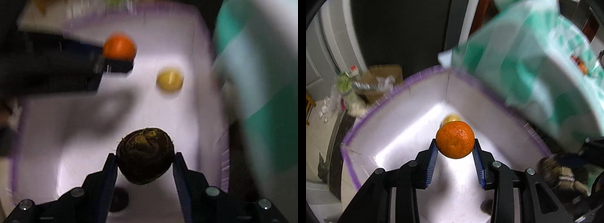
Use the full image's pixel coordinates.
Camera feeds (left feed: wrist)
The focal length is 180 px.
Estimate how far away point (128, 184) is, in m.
0.278
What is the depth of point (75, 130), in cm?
32.8
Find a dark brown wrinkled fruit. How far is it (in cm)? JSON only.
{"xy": [145, 154], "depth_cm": 10.9}
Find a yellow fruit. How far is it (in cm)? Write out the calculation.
Location: (170, 78)
Opposite edges: (156, 79), (183, 82)
Size in pixels = sqrt((183 - 156)**2 + (82 - 79)**2) = 27 px
Real size ~ 4.9 cm
Distance from the camera = focal length * real size / size in pixels = 180 * 4.9 / 27 = 32.7 cm
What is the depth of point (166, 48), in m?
0.321
